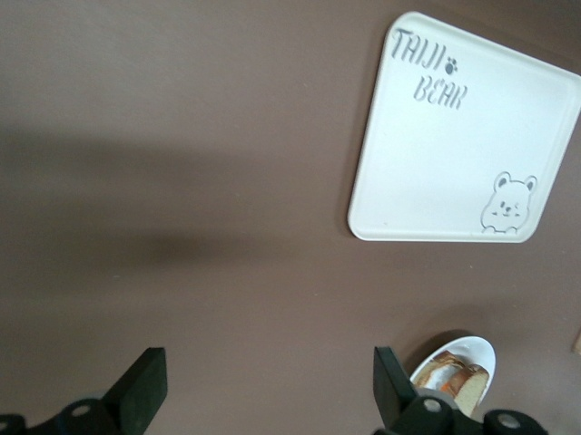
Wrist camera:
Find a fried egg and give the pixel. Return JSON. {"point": null}
